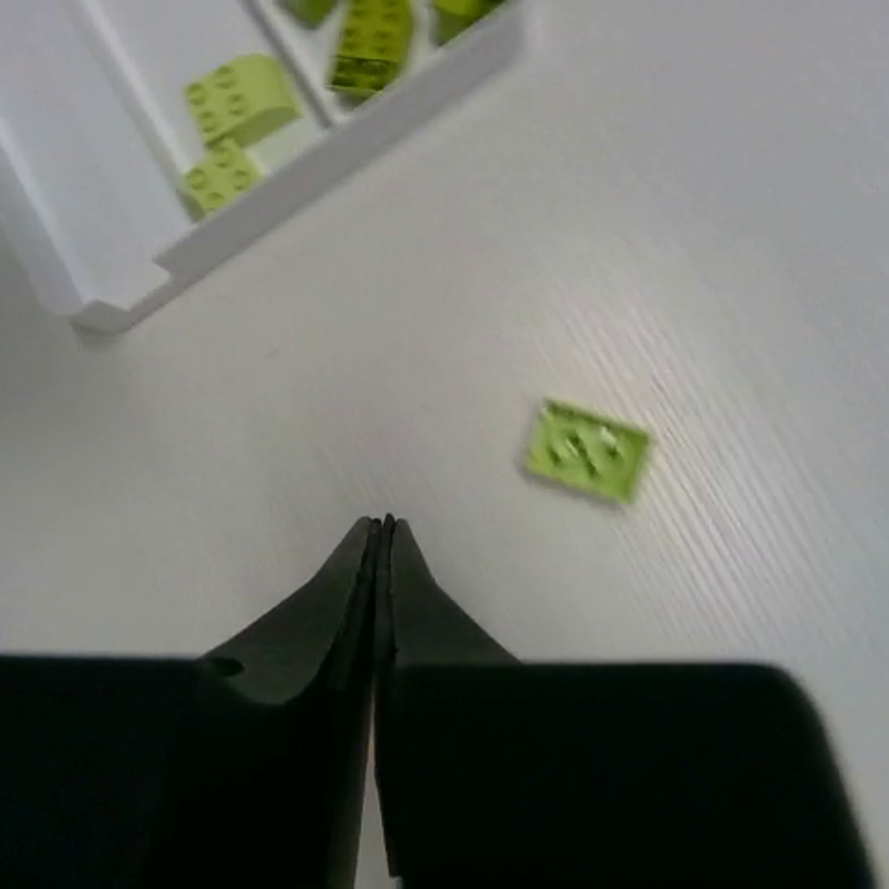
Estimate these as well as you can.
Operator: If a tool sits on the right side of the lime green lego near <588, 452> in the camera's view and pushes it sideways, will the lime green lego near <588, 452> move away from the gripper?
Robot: no
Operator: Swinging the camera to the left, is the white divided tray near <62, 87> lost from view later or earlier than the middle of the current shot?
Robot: later
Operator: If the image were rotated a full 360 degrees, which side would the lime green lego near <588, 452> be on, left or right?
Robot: right
